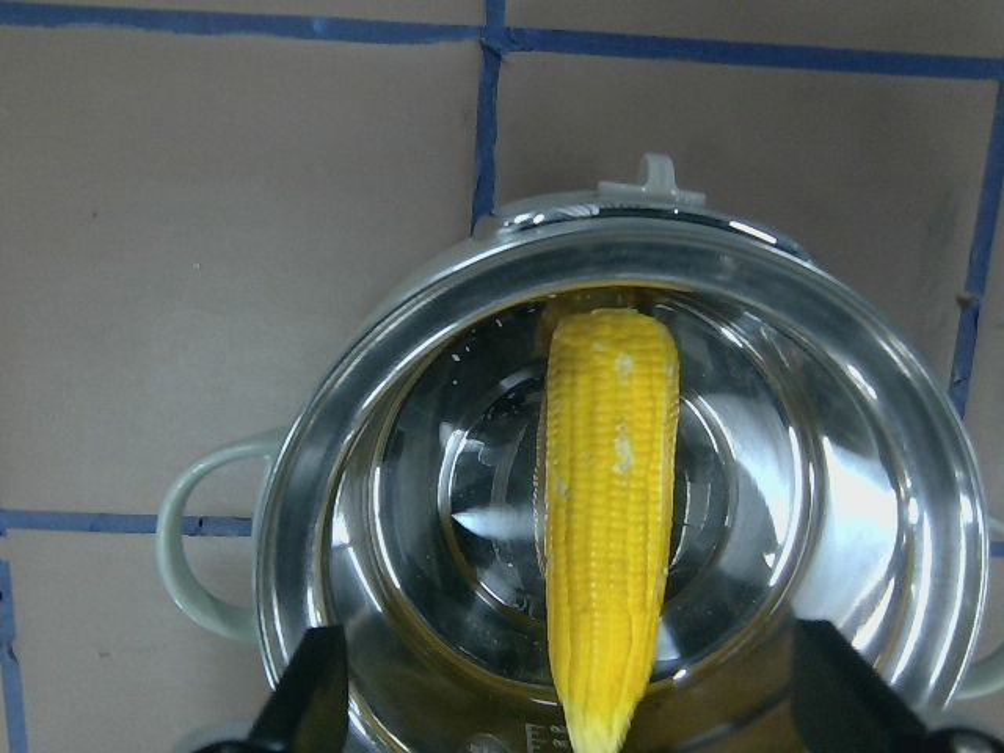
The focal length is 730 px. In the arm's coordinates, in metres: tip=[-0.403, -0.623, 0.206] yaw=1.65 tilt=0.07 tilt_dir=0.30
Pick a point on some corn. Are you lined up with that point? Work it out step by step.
Corn: at (612, 408)
Where the gripper would land: (529, 448)
Gap right in the picture ~ 0.028 m
Gap up in the picture ~ 0.028 m
Picture right, in the arm's axes = (cos(yaw), sin(yaw)) = (cos(1.65), sin(1.65)) = (-0.079, 0.997)
Picture up, in the arm's axes = (-sin(yaw), cos(yaw)) = (-0.997, -0.079)
Move = gap right * picture right + gap up * picture up = 0.028 * (-0.079, 0.997) + 0.028 * (-0.997, -0.079) = (-0.030, 0.026) m
New position = tip + move = (-0.403, -0.623) + (-0.030, 0.026) = (-0.433, -0.597) m
Length of the move = sqrt((-0.030)**2 + 0.026**2) = 0.040 m
Lined up (within 0.02 m)? 0.040 >= 0.02, so no
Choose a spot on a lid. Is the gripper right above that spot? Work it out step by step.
Lid: at (832, 505)
Where the gripper would land: (529, 448)
Gap right in the picture ~ 0.118 m
Gap up in the picture ~ -0.015 m
Picture right, in the arm's axes = (cos(yaw), sin(yaw)) = (cos(1.65), sin(1.65)) = (-0.079, 0.997)
Picture up, in the arm's axes = (-sin(yaw), cos(yaw)) = (-0.997, -0.079)
Move = gap right * picture right + gap up * picture up = 0.118 * (-0.079, 0.997) + (-0.015) * (-0.997, -0.079) = (0.006, 0.119) m
New position = tip + move = (-0.403, -0.623) + (0.006, 0.119) = (-0.397, -0.504) m
Length of the move = sqrt(0.006**2 + 0.119**2) = 0.119 m
Lined up (within 0.02 m)? 0.119 >= 0.02, so no
